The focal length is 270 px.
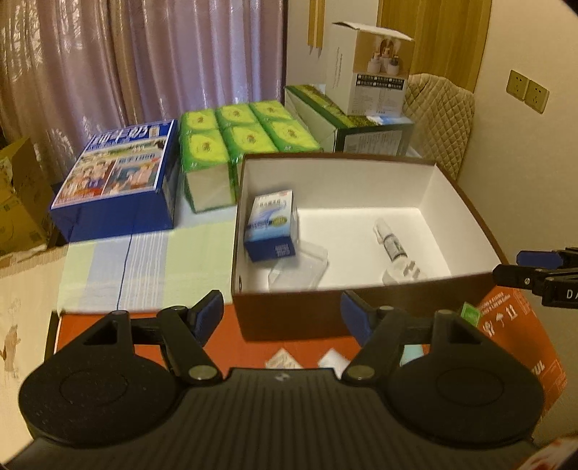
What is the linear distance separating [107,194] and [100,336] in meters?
0.373

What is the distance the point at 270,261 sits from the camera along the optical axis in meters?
0.394

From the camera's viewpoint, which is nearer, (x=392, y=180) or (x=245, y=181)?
(x=245, y=181)

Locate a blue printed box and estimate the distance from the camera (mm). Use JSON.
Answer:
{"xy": [119, 180], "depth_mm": 383}

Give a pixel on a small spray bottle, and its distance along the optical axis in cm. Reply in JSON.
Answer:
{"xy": [392, 244], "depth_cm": 39.9}

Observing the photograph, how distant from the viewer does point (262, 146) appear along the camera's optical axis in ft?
1.476

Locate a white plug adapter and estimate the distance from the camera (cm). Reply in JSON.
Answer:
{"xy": [404, 273], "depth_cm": 35.1}

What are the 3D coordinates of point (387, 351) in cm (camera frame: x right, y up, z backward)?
(3.0, -3.5, -6.8)

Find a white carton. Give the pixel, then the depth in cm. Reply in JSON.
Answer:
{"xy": [372, 68], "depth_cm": 41.7}

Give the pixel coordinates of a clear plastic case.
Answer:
(300, 267)

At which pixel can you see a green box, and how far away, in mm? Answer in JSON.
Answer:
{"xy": [361, 130], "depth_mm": 470}

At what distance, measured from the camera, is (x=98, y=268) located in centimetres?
36.6

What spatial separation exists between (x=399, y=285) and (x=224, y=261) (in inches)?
10.09

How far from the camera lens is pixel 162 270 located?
0.377 meters

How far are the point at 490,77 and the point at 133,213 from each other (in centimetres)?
114.9

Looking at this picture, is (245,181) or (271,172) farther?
(271,172)

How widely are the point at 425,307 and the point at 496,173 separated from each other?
2.710ft

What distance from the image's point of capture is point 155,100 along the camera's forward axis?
118.7 cm

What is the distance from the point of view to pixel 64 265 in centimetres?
36.3

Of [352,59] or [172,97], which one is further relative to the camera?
[172,97]

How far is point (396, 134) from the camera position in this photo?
505mm

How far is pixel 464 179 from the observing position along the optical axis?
35.31 inches

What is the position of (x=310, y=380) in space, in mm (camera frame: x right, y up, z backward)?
(7, -36, -57)
